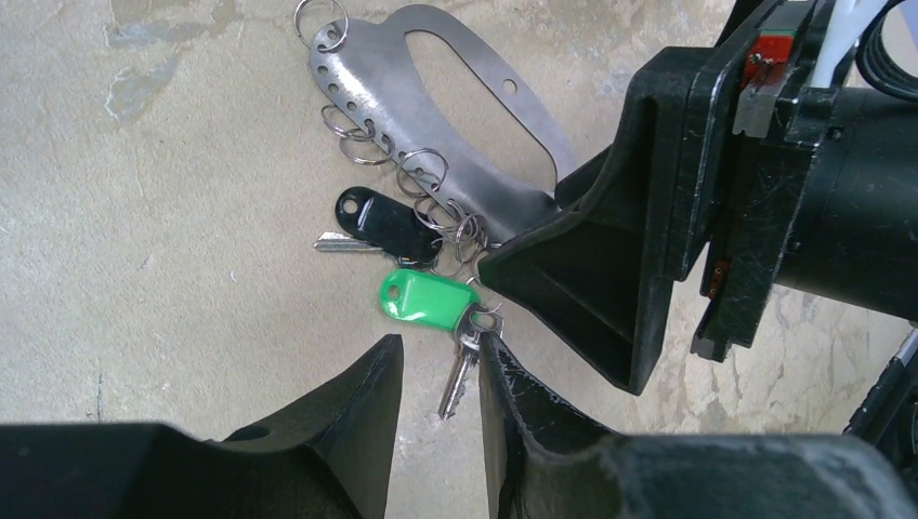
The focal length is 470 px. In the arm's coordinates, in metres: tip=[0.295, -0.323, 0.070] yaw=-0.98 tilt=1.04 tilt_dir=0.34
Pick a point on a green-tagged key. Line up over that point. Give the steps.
Green-tagged key: pixel (425, 300)
Spot straight below the gripper: (396, 341)
Error right in the picture ~ 0.011 m
Error up in the picture ~ 0.018 m
Picture right, in the arm's axes = (cos(yaw), sin(yaw)) = (cos(-0.98), sin(-0.98)) = (0.557, -0.830)
Picture up, in the arm's axes = (-sin(yaw), cos(yaw)) = (0.830, 0.557)
Move = error right * picture right + error up * picture up = 0.011 * (0.557, -0.830) + 0.018 * (0.830, 0.557) = (0.021, 0.001) m
New position = tip + move = (0.295, -0.323) + (0.021, 0.001) = (0.316, -0.322) m
Length of the move = sqrt(0.021**2 + 0.001**2) = 0.021 m
Lined up before moving (within 0.02 m)? 0.021 >= 0.02, so no
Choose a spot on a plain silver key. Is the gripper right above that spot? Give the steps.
Plain silver key: pixel (450, 400)
Spot straight below the gripper: (396, 341)
Error right in the picture ~ 0.026 m
Error up in the picture ~ -0.026 m
Picture right, in the arm's axes = (cos(yaw), sin(yaw)) = (cos(-0.98), sin(-0.98)) = (0.557, -0.830)
Picture up, in the arm's axes = (-sin(yaw), cos(yaw)) = (0.830, 0.557)
Move = error right * picture right + error up * picture up = 0.026 * (0.557, -0.830) + (-0.026) * (0.830, 0.557) = (-0.007, -0.036) m
New position = tip + move = (0.295, -0.323) + (-0.007, -0.036) = (0.288, -0.359) m
Length of the move = sqrt((-0.007)**2 + (-0.036)**2) = 0.037 m
Lined up (within 0.02 m)? 0.037 >= 0.02, so no
